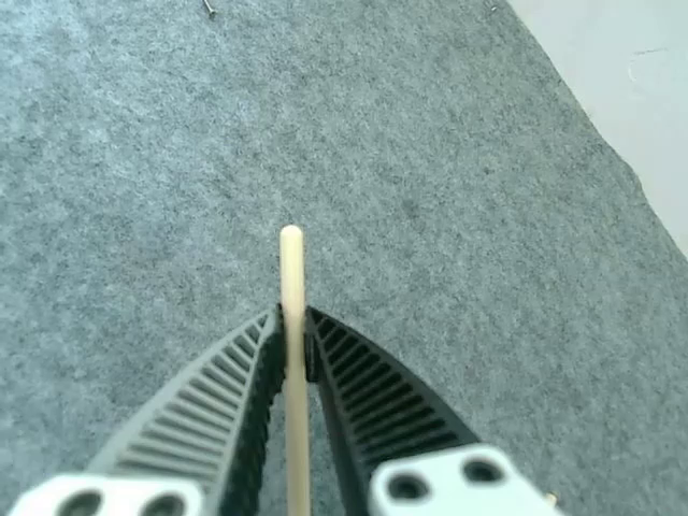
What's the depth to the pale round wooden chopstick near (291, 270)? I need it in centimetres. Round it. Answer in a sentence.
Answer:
The range from the camera to the pale round wooden chopstick near (291, 270) is 13 cm.
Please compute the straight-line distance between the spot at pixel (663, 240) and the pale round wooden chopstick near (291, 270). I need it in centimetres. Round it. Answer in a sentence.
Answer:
The distance separating the spot at pixel (663, 240) and the pale round wooden chopstick near (291, 270) is roughly 30 cm.
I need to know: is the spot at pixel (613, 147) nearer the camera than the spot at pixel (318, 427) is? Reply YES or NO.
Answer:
NO.
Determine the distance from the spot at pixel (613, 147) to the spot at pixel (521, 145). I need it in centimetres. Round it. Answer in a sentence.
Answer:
distance from the spot at pixel (613, 147) to the spot at pixel (521, 145) is roughly 9 cm
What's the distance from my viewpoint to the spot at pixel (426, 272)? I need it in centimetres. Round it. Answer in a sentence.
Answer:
The distance between the lens and the spot at pixel (426, 272) is 22 cm.
